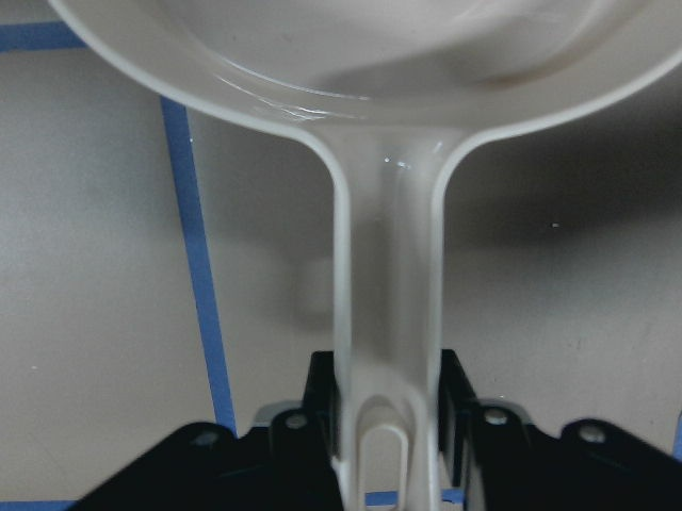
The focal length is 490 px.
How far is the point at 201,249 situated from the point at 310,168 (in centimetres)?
6.1

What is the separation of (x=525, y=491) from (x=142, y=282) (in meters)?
0.187

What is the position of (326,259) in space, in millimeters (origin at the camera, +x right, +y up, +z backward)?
(-8, -2, -219)

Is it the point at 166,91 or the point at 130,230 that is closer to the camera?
the point at 166,91

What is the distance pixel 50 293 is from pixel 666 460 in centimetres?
23.6

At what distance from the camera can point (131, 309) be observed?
226mm

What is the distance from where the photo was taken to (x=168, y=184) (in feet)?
0.691

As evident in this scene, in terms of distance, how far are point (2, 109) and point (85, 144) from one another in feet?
0.117

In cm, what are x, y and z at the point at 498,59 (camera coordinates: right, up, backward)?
(5.4, 6.9, -17.4)

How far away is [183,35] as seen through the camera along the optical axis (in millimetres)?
165

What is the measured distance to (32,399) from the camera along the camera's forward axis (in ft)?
0.784

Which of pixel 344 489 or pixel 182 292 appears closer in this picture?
pixel 344 489

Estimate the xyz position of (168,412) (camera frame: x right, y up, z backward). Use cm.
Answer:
(-8.7, -7.8, -24.1)

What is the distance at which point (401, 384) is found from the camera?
15.0 cm

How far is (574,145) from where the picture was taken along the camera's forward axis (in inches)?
8.11

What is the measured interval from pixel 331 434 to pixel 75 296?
6.54 inches

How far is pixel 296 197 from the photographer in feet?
0.695

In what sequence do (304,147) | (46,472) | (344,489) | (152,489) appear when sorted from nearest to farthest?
(152,489) < (344,489) < (304,147) < (46,472)

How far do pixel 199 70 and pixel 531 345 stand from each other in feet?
0.606

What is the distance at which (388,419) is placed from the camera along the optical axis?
0.149m

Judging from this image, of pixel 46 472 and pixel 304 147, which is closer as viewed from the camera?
pixel 304 147

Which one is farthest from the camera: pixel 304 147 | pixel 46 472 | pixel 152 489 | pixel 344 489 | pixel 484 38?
pixel 46 472

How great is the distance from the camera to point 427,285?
156 millimetres
